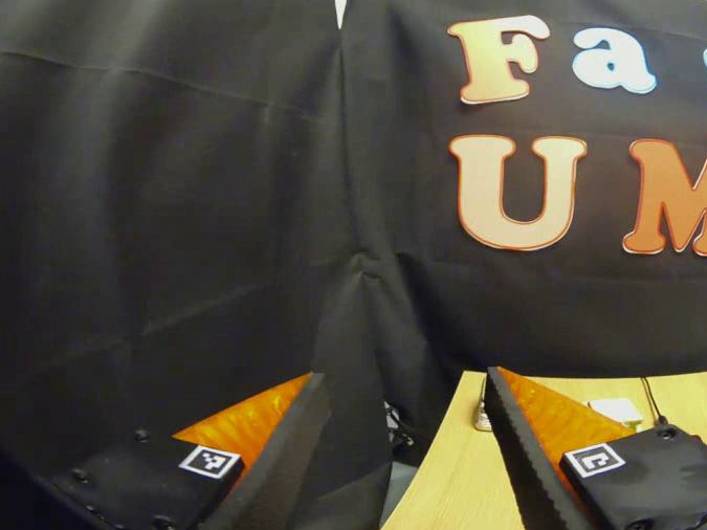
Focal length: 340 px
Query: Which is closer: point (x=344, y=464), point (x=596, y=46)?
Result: Point (x=596, y=46) is nearer the lens.
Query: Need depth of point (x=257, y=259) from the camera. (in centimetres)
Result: Maybe 58.3 cm.
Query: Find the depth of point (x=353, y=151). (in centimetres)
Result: Roughly 81.1 cm.
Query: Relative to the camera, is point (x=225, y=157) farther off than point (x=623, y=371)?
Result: no
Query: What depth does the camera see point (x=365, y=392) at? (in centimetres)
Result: Somewhere near 89.5 cm.
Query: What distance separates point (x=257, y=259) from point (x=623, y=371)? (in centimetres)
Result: About 94.1 cm, straight-line.
